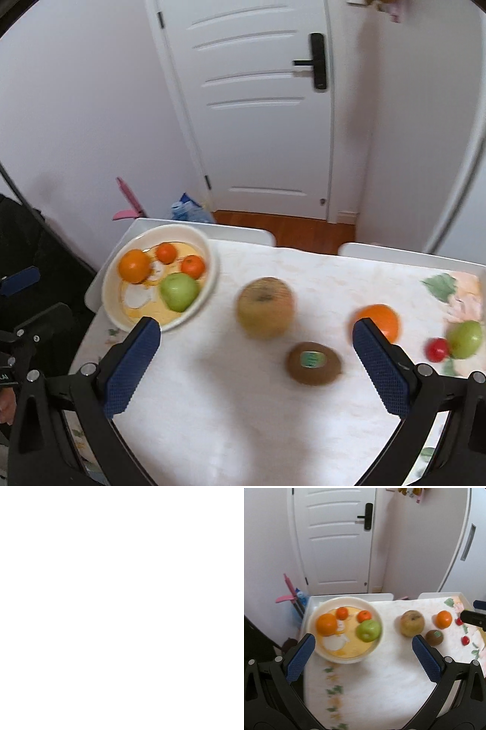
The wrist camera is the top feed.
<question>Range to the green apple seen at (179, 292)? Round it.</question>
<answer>about 28 centimetres</answer>
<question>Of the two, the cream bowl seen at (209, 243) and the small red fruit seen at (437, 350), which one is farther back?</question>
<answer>the cream bowl</answer>
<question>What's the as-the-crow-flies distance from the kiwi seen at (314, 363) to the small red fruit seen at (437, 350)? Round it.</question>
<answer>about 16 centimetres</answer>
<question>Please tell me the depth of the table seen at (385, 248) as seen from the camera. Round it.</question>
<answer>about 28 centimetres</answer>
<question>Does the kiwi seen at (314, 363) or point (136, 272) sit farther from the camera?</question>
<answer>point (136, 272)</answer>
